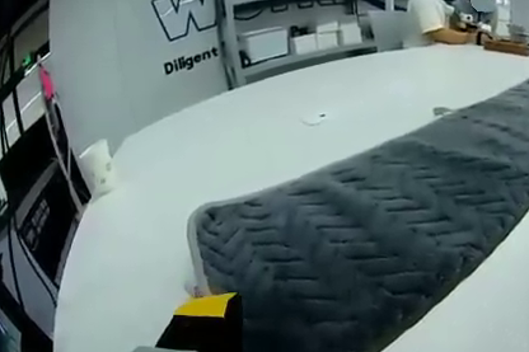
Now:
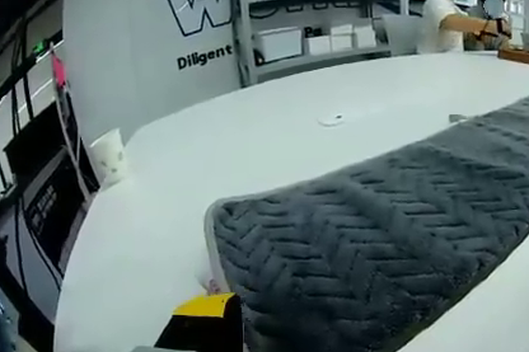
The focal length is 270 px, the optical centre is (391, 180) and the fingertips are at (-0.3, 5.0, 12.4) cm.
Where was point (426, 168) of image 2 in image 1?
[409, 163]
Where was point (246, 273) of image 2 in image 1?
[229, 279]
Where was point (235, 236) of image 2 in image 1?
[219, 242]
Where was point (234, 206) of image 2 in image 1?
[217, 211]
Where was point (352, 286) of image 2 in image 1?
[333, 287]
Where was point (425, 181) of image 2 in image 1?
[408, 176]
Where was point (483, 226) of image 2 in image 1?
[468, 220]
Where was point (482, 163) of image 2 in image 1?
[466, 155]
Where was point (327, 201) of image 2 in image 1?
[308, 201]
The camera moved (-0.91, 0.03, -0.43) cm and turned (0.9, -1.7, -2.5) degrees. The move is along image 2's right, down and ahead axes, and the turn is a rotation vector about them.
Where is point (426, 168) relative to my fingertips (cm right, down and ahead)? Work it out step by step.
In image 1: (409, 163)
Lens distortion: small
Without the rotation = (409, 163) rotated by (-0.9, 1.7, 2.5) degrees = (418, 168)
Shift in x = 418 - 426 = -8 px, too small to triangulate
Estimated depth ~ 26.7 cm
Right of the camera = (x - centre x) * depth / focal length = (426 - 391) * 26.7 / 270 = 3.5 cm
Down from the camera = (y - centre y) * depth / focal length = (168 - 180) * 26.7 / 270 = -1.2 cm
From the fingertips = (right, down, depth) - fingertips = (3.5, -1.2, 26.7) - (-0.3, 5.0, 12.4) = (3.8, -6.2, 14.3) cm
Between the fingers? no
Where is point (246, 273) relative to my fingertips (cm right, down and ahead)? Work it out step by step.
In image 1: (229, 279)
Lens distortion: too large to triangulate
Estimated depth ~ 15.0 cm
Right of the camera ~ -9.5 cm
Down from the camera ~ 6.1 cm
From the fingertips = (right, down, depth) - fingertips = (-9.5, 6.1, 15.0) - (-0.3, 5.0, 12.4) = (-9.2, 1.1, 2.6) cm
Between the fingers? no
